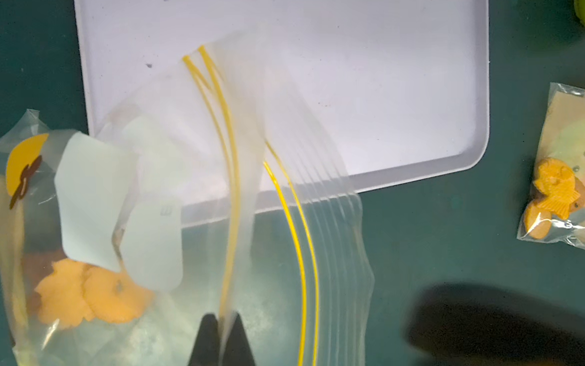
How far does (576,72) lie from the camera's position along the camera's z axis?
1.576 ft

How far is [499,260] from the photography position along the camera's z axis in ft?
1.464

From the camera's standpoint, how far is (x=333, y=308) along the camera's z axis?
0.328 meters

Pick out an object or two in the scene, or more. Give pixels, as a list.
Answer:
- clear resealable bag (269, 221)

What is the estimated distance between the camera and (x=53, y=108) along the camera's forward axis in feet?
0.603

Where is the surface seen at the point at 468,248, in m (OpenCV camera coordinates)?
(0.179, 0.061, 0.415)

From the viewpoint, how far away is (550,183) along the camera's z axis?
449 millimetres

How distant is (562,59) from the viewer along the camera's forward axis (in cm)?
46.2

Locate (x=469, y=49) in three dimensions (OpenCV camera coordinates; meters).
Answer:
(0.172, -0.127, 0.373)

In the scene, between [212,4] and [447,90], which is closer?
[212,4]

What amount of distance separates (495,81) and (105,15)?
0.393 meters

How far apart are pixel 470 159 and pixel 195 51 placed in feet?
0.973

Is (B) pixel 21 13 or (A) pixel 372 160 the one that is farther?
(A) pixel 372 160

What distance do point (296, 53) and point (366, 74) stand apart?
73mm

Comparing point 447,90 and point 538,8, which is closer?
point 447,90

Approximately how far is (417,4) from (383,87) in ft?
0.267

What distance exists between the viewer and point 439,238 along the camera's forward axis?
1.278 ft

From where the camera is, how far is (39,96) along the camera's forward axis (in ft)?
0.586
